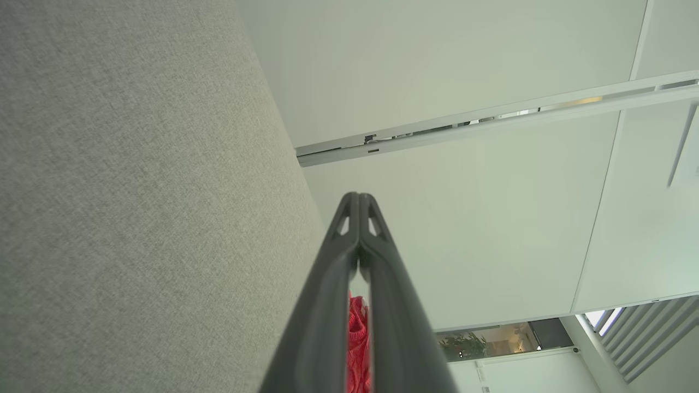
The distance between the lens and the surface at (184,249) is 0.191 m.
Judging by eye, the surface at (479,174) is 0.871 m from the camera.
A string stretched from the surface at (184,249) to the surface at (208,46) would measure 0.193 m.
Of the surface at (129,349) and the surface at (556,243), nearest the camera position is the surface at (129,349).
Comparing the surface at (293,118) and the surface at (208,46), the smaller distance from the camera belongs to the surface at (208,46).
The surface at (171,165) is at a depth of 0.190 m.
